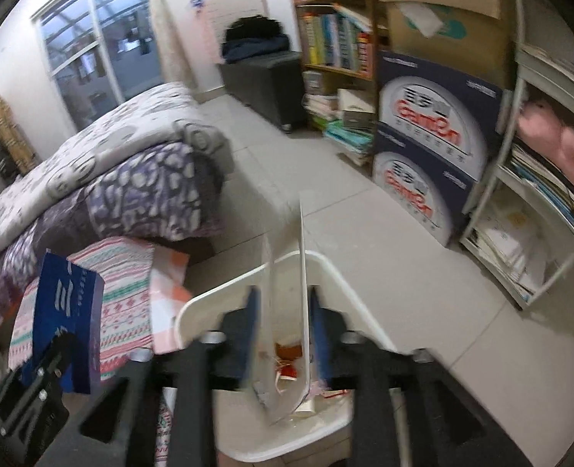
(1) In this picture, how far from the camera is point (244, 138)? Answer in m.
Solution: 1.209 metres
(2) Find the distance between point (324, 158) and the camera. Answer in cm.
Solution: 96.0 centimetres
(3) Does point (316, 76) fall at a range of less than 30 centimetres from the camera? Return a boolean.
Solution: false
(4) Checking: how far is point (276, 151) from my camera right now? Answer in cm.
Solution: 105.5 centimetres
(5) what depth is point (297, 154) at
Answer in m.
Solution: 1.011 metres
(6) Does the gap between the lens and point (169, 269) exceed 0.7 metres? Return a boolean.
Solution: false
